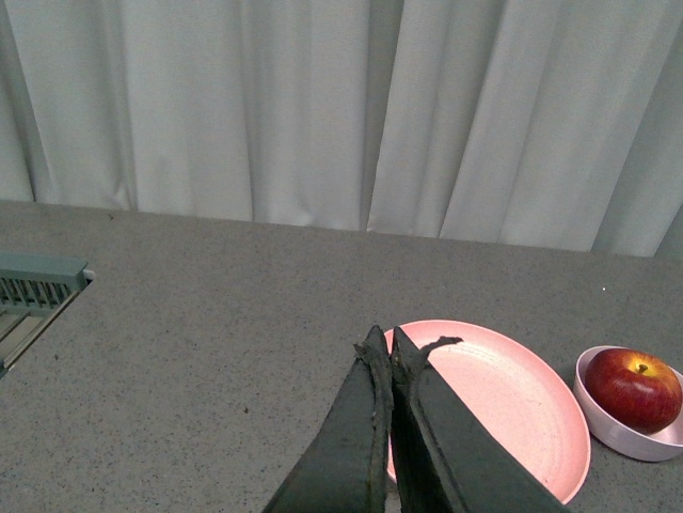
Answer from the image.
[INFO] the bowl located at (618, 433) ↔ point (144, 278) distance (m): 0.580
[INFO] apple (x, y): (633, 389)
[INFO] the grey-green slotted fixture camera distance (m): 0.590
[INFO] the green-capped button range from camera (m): not in frame
